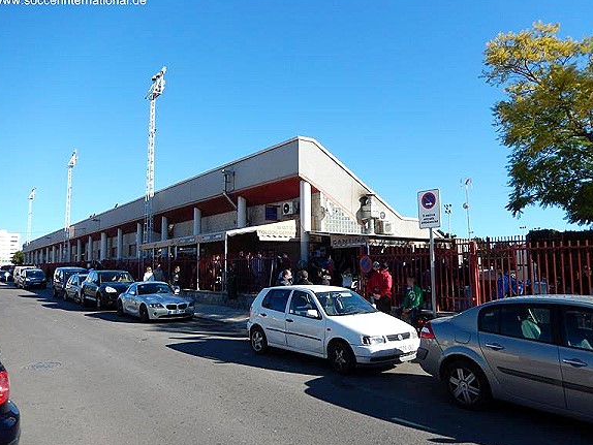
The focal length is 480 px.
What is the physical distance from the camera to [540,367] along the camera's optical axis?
5.46m

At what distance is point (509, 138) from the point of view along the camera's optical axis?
20080mm

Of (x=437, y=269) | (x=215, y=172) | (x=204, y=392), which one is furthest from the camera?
(x=215, y=172)

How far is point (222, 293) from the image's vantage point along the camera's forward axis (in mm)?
19884

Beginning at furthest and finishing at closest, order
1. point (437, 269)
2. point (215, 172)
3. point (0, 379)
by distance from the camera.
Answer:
point (215, 172)
point (437, 269)
point (0, 379)

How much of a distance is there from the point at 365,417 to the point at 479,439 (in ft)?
4.37

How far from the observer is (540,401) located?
5.47 m

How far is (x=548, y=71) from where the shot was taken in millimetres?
19460

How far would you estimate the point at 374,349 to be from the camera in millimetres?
7830

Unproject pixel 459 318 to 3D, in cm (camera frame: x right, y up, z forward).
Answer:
(222, -131, 661)

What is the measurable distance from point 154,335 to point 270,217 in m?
10.9

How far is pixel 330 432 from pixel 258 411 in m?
1.12

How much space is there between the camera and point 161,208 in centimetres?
3413

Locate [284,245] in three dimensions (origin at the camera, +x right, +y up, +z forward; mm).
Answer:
(-587, -1118, 23755)

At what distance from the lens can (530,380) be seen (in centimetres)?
555

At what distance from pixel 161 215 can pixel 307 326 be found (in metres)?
28.2

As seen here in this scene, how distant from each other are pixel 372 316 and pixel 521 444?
3907 mm

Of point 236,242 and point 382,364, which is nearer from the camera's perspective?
point 382,364

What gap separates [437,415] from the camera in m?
5.97

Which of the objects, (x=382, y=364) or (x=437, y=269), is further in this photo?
(x=437, y=269)

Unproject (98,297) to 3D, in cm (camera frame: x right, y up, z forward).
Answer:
(-822, -313, 2008)

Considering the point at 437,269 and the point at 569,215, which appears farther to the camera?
the point at 569,215

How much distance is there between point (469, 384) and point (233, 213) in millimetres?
22538
